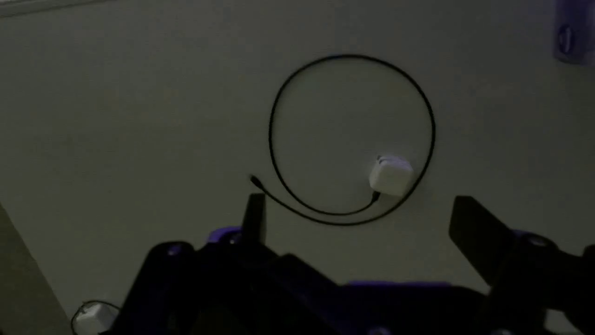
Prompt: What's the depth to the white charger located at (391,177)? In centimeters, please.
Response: I'd say 44.1 centimeters.

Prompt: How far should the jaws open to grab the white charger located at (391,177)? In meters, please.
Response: Just about 0.055 meters.

